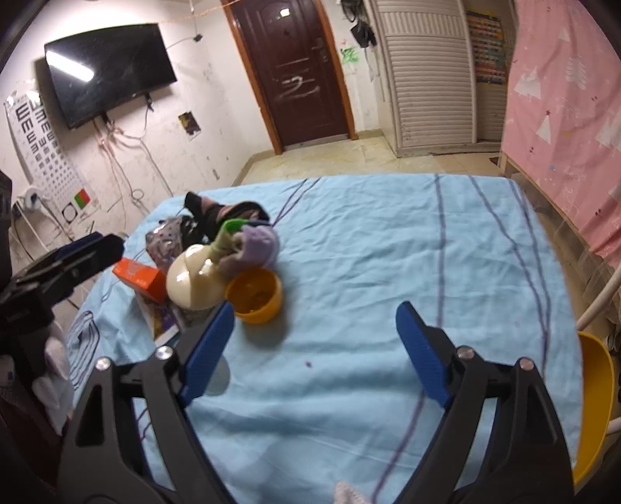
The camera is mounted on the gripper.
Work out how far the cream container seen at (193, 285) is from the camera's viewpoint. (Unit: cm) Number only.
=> 16.5
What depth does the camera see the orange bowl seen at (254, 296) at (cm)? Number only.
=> 18.3
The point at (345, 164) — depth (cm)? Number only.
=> 194.5
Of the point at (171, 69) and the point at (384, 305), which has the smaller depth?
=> point at (384, 305)
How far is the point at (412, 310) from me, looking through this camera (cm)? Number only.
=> 10.1
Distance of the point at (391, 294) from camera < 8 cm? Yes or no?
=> No.
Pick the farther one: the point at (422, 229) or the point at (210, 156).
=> point at (210, 156)
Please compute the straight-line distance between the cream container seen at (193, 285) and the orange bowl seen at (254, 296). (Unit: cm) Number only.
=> 5.0
